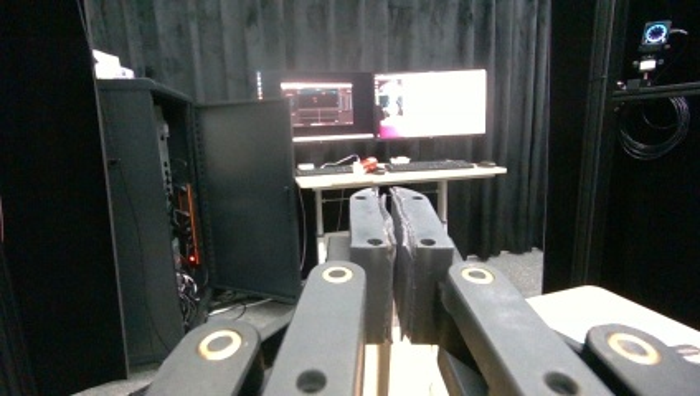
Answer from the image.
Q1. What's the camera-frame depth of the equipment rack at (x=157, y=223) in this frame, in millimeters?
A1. 1321 millimeters

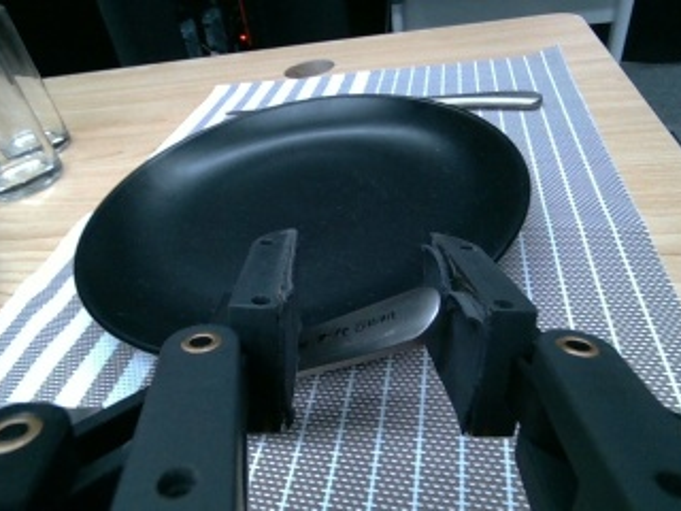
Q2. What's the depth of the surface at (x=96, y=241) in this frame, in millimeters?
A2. 219 millimeters

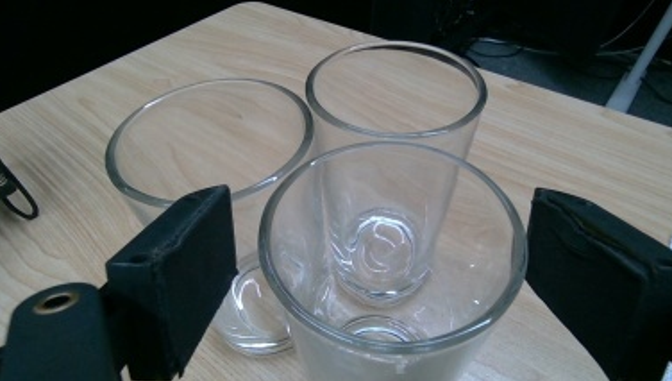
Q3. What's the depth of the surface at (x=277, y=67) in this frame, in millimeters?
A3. 363 millimeters

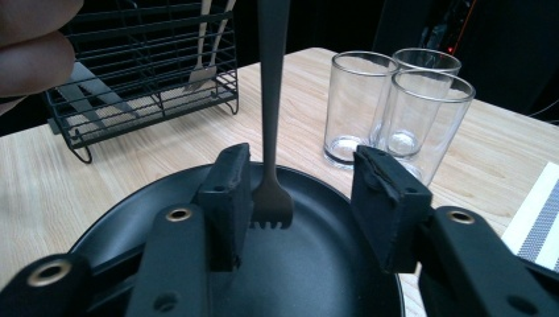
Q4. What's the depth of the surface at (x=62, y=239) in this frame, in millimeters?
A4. 238 millimeters

